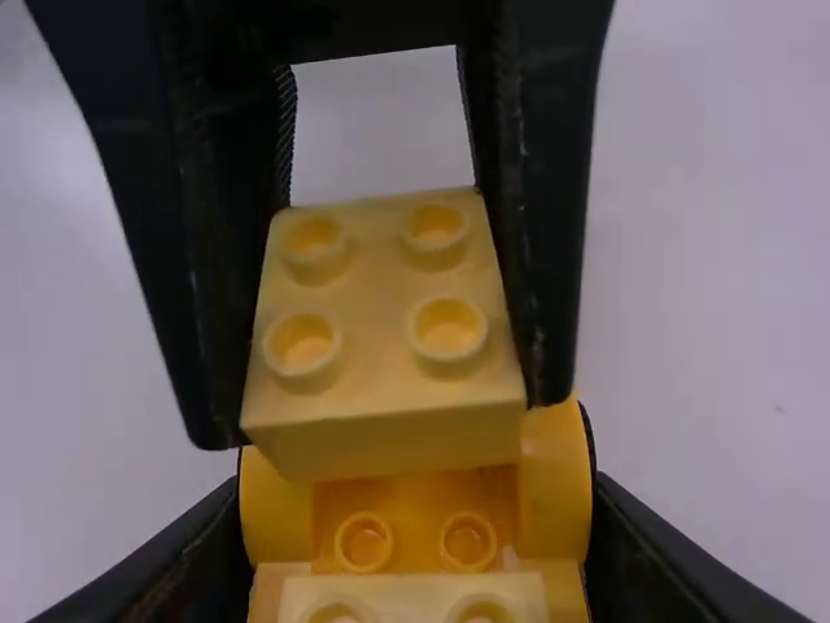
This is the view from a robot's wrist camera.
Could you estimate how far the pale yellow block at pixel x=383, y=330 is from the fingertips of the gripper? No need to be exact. 5 centimetres.
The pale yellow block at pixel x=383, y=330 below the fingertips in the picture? No.
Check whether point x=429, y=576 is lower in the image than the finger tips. Yes.
